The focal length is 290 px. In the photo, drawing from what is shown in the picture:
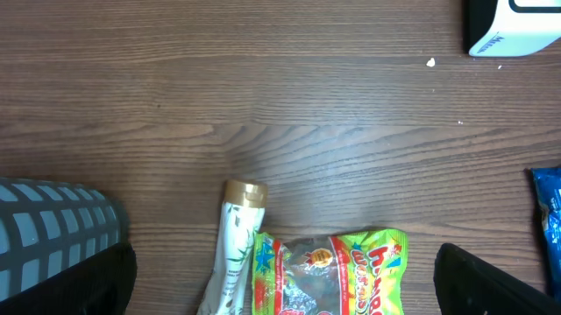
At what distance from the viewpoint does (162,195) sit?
1.145 ft

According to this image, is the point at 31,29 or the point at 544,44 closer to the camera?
the point at 544,44

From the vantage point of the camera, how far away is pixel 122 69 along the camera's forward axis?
0.359 metres

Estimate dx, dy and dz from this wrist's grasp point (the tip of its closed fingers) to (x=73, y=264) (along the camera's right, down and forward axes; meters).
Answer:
(-0.166, 0.051, 0.129)

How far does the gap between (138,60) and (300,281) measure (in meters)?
0.332

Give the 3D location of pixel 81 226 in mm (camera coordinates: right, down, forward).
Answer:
(-170, 58, 238)

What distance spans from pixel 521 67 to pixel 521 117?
65 millimetres

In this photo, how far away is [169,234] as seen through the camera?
346mm

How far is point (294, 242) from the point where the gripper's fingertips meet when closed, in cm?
26.2

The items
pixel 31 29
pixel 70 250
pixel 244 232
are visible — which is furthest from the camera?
pixel 31 29

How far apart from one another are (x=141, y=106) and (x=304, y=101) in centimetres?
20.5

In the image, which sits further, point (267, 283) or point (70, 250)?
point (267, 283)

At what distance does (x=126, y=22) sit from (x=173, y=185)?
0.717 feet

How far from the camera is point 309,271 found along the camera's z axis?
1.005 ft

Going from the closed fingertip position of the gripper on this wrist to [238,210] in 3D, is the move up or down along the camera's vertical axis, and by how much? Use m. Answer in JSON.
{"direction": "down", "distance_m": 0.021}

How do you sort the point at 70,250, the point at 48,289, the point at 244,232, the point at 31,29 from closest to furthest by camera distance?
the point at 48,289
the point at 70,250
the point at 244,232
the point at 31,29

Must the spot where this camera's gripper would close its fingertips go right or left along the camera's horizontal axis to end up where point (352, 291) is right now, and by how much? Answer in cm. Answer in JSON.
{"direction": "right", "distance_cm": 7.6}

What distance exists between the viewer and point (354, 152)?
35.5 cm

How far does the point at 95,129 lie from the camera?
0.353 m

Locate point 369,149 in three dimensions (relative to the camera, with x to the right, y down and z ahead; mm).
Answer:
(109, -11, 356)

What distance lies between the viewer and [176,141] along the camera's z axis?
0.354m

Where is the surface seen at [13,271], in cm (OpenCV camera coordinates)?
(-16.9, 7.1, 17.7)

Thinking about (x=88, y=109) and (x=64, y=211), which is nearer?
(x=64, y=211)

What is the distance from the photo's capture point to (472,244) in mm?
350

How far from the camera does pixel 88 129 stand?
0.353m

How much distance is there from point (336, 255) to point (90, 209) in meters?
0.247

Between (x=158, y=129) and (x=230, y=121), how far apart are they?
3.60 inches
